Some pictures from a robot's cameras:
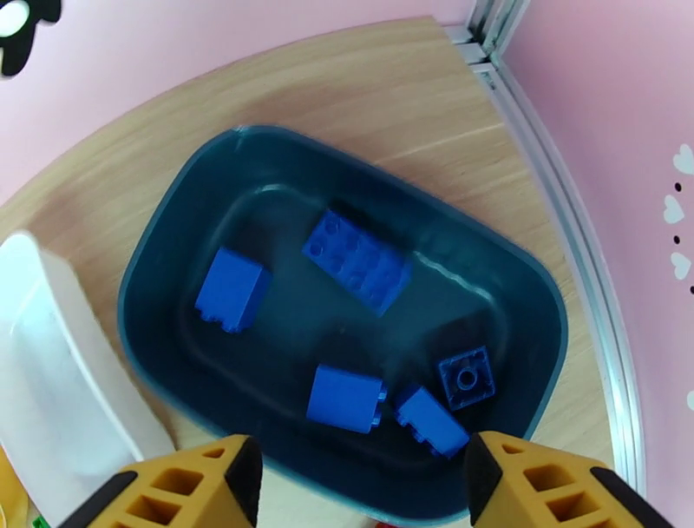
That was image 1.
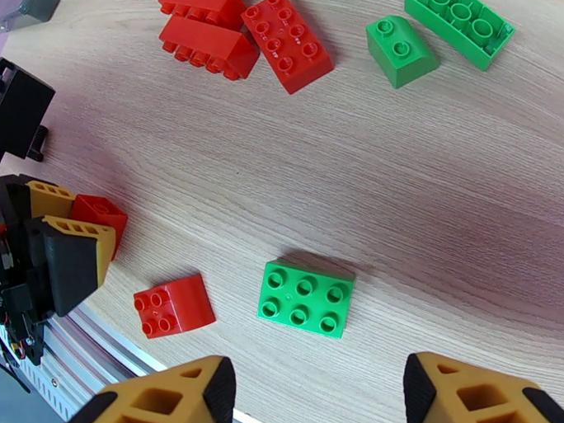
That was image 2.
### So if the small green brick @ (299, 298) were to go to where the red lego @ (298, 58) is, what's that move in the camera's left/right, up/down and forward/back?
left by 0.2 centimeters, up by 13.1 centimeters and forward by 1.0 centimeters

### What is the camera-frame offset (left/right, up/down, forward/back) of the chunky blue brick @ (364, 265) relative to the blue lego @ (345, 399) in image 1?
right by 1.1 centimeters, up by 7.6 centimeters and forward by 2.3 centimeters

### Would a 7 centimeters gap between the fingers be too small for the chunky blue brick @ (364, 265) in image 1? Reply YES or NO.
NO

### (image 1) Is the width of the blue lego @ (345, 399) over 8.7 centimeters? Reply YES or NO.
NO

